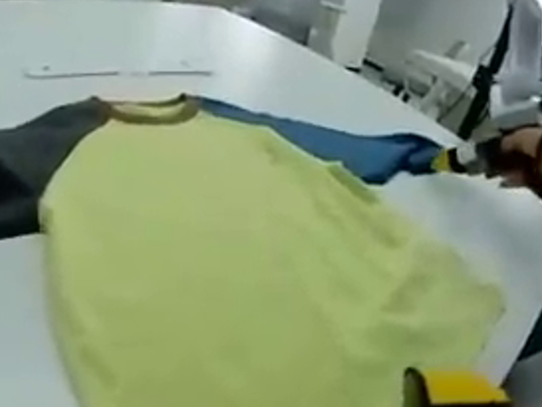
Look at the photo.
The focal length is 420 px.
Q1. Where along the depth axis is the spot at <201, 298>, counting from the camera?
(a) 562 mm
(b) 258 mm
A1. b

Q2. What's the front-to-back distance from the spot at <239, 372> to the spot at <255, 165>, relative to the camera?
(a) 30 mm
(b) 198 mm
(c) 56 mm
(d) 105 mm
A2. b

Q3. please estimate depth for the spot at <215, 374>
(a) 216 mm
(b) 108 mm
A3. a

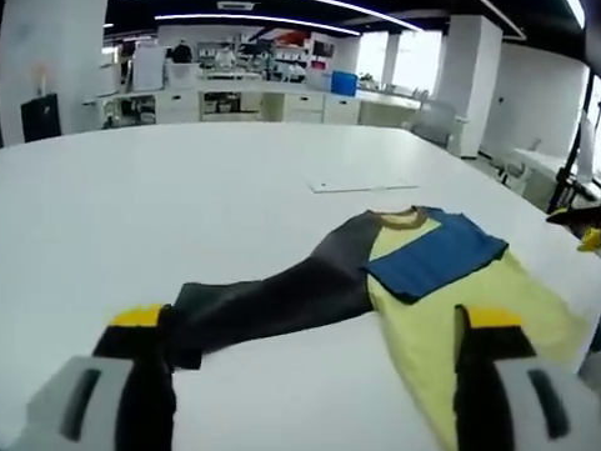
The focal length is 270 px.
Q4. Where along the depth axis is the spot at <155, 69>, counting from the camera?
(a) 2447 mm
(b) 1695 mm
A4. b

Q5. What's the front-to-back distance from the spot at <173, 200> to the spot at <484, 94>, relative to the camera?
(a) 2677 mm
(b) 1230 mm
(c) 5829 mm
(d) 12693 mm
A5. a

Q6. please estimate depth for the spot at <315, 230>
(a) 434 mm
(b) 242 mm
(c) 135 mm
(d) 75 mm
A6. a

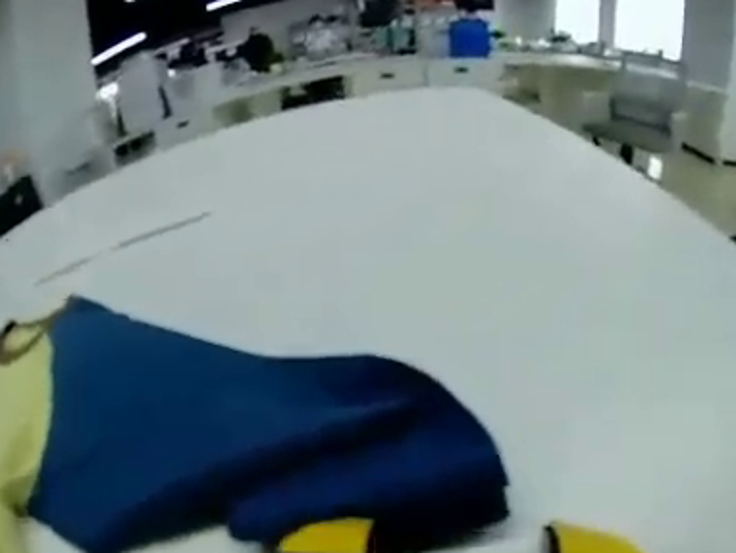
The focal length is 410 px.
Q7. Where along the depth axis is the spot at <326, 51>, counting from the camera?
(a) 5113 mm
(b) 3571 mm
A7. a

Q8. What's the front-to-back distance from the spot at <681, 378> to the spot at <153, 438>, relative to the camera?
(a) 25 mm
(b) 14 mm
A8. a

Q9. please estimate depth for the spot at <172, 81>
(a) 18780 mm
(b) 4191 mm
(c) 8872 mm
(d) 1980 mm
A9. d

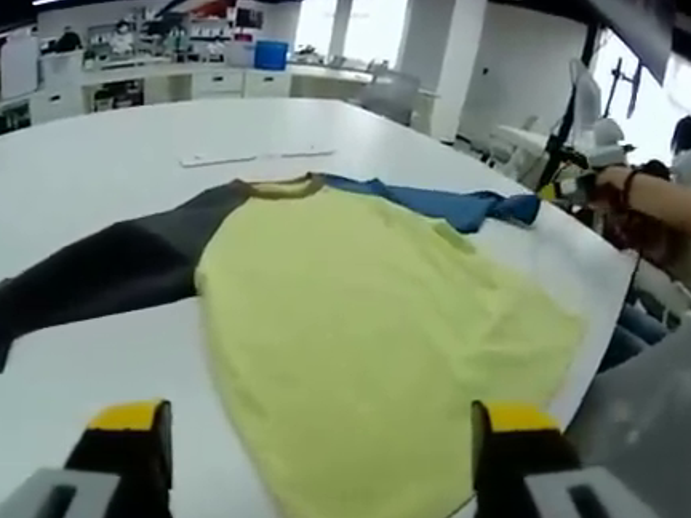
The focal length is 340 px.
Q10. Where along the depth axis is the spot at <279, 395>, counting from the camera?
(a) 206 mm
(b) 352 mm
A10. a

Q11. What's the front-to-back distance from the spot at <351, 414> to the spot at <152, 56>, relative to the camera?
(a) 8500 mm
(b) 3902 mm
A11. b

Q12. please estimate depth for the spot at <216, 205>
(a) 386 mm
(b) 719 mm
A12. a

